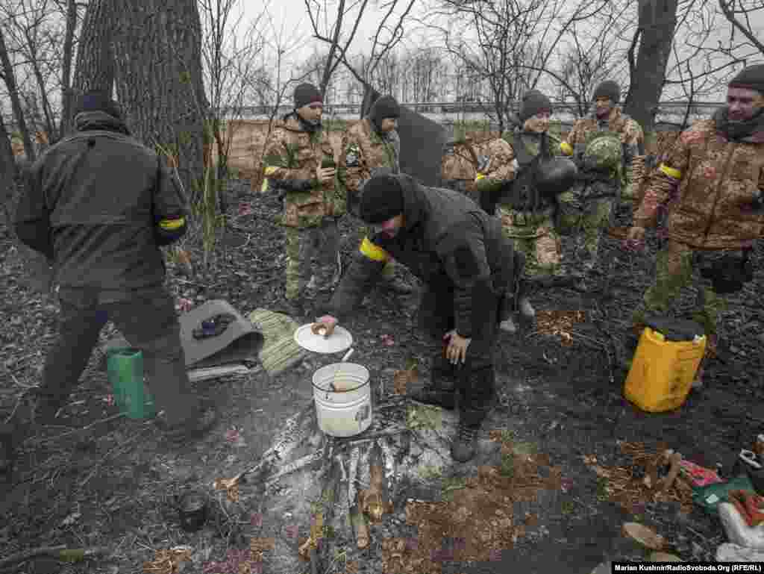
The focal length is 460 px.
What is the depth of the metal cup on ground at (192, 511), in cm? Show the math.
Opposite edges: (189, 490), (189, 531)
Actual span ≈ 24.7 cm
Span in pixels = 531 - 490 = 41 px
Distance from the camera = focal length × actual span / span in pixels = 460 × 24.7 / 41 = 277.1 cm
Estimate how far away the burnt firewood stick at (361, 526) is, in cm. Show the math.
Opposite edges: (355, 504), (365, 548)
Actual span ≈ 26.5 cm
Span in pixels = √((365 - 355)² + (548 - 504)²) = 45 px
Distance from the camera = focal length × actual span / span in pixels = 460 × 26.5 / 45 = 270.9 cm
